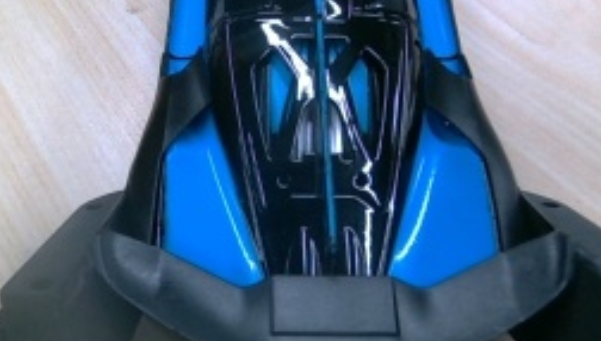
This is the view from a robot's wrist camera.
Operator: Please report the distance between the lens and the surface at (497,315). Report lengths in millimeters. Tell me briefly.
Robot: Estimated at 63 millimeters.
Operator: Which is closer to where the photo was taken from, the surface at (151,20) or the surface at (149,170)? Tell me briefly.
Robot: The surface at (149,170) is closest.
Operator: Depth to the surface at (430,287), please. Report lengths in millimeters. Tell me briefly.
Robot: The depth is 65 millimeters.
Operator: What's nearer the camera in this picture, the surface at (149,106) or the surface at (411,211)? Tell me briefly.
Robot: The surface at (411,211) is closer.
